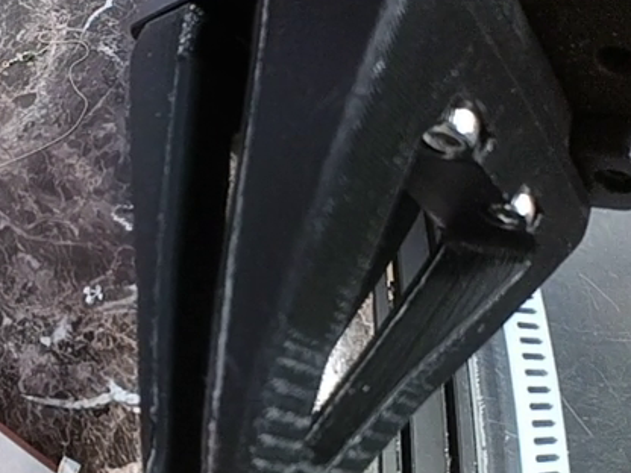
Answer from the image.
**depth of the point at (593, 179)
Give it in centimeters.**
Approximately 8.2 centimeters.

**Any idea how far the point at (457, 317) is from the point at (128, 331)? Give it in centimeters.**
Approximately 20.8 centimeters.

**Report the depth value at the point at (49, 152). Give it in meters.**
Approximately 0.295 meters.

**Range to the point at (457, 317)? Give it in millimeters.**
Approximately 84 millimeters.

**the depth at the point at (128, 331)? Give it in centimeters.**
Approximately 25.1 centimeters.

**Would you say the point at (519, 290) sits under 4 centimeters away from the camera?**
Nope.

